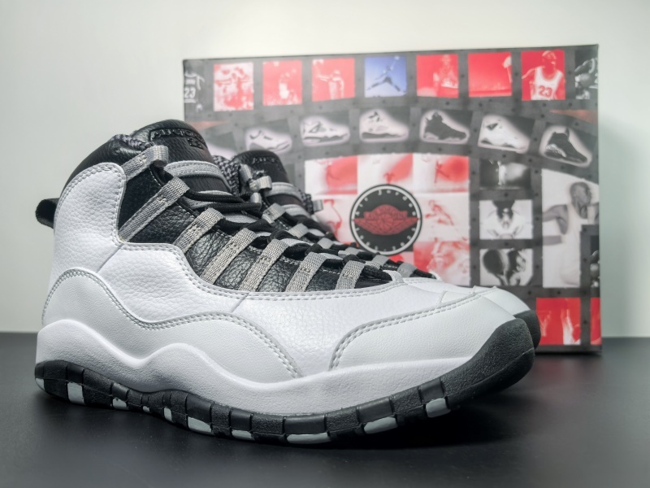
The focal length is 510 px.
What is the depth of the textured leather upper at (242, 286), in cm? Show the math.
Edge pixels: (53, 247), (534, 352)
Physical size across the line of sight ≈ 28.3 cm
Apparent size = √((534 - 53)² + (352 - 247)²) = 492 px
Depth = focal length × physical size / apparent size = 510 × 28.3 / 492 = 29.3 cm
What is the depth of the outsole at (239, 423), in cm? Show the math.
Edge pixels: (44, 391), (532, 352)
Physical size across the line of sight ≈ 27.9 cm
Apparent size = √((532 - 44)² + (391 - 352)²) = 490 px
Depth = focal length × physical size / apparent size = 510 × 27.9 / 490 = 29.0 cm
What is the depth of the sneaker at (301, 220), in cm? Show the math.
Edge pixels: (213, 155), (537, 346)
Physical size across the line of sight ≈ 28.2 cm
Apparent size = √((537 - 213)² + (346 - 155)²) = 376 px
Depth = focal length × physical size / apparent size = 510 × 28.2 / 376 = 38.2 cm
